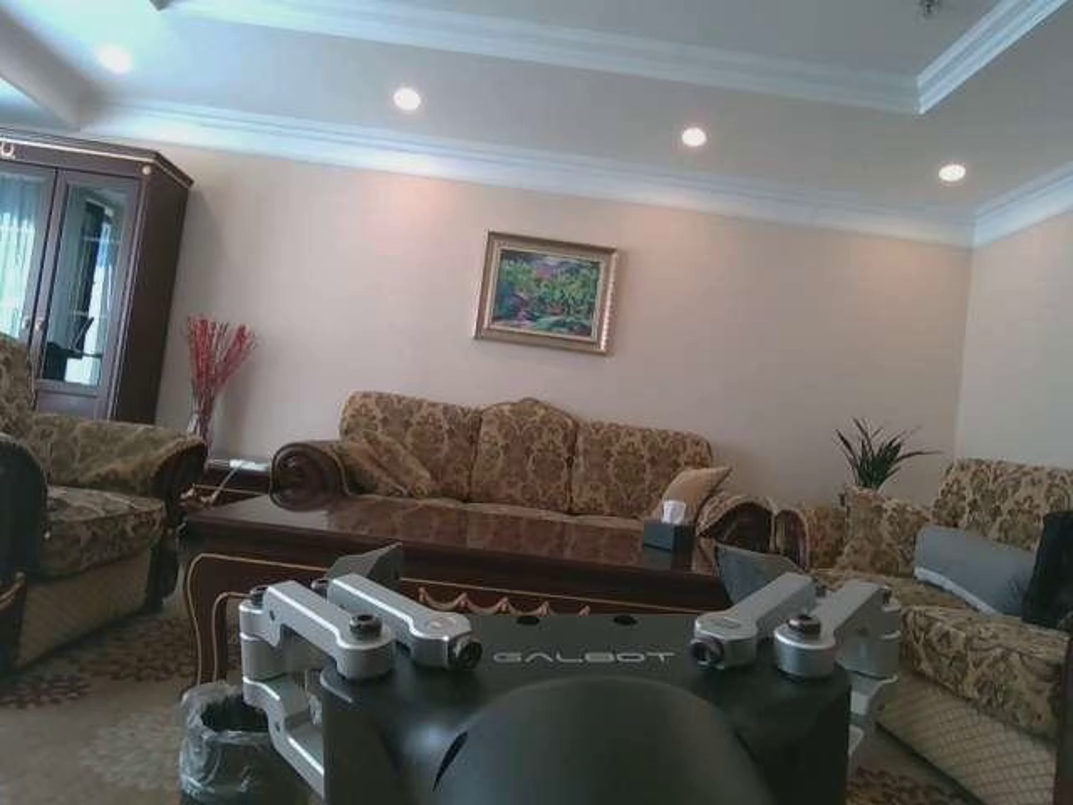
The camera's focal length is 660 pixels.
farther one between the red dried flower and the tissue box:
The red dried flower
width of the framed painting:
78.5 centimeters
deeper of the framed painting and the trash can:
The framed painting
